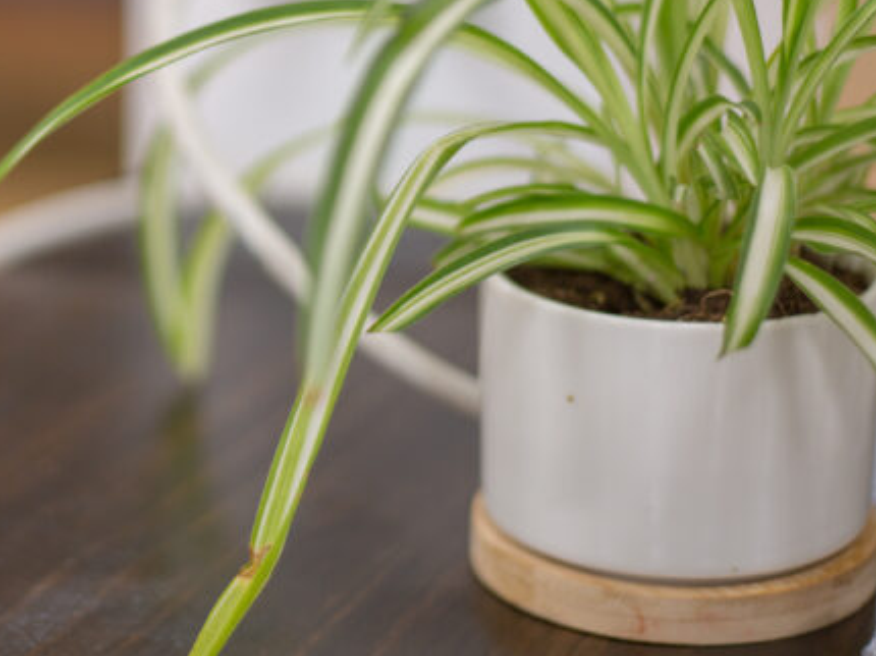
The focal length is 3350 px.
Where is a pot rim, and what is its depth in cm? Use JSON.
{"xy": [663, 324], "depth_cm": 92.7}
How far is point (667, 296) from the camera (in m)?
0.959
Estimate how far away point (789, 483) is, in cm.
94.4
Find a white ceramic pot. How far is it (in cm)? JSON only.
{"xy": [673, 441], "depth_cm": 93.5}
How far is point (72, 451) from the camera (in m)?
1.099
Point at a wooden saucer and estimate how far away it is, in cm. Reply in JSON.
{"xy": [677, 602], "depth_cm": 95.0}
